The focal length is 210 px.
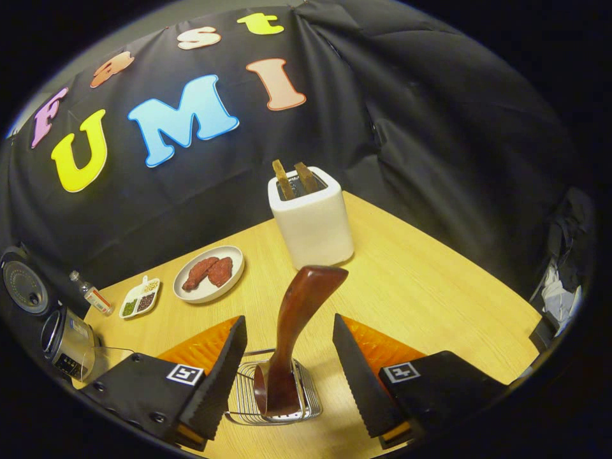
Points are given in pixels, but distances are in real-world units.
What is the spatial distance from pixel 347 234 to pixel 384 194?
533mm

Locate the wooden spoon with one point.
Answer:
(292, 331)

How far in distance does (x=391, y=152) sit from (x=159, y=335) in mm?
994

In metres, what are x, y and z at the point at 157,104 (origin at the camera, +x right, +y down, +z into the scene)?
(-0.542, -0.550, 0.469)

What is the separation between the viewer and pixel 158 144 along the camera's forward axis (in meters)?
0.54

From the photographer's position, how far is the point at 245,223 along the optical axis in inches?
31.27

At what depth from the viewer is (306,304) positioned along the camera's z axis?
116 millimetres

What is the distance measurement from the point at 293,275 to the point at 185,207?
1.766ft

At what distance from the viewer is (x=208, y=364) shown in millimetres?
74

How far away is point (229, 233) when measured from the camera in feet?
2.55

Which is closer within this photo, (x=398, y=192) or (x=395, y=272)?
(x=395, y=272)

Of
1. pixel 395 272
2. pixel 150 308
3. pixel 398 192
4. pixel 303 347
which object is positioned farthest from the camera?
pixel 398 192

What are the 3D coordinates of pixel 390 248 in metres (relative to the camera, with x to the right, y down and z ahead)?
(0.168, 0.041, 0.380)

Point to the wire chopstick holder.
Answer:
[310, 394]

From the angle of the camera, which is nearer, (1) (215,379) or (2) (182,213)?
(1) (215,379)

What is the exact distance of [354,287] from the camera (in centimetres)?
32.7

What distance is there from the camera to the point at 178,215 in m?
0.66

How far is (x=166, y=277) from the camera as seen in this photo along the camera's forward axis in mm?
517

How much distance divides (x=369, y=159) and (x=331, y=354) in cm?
81.1
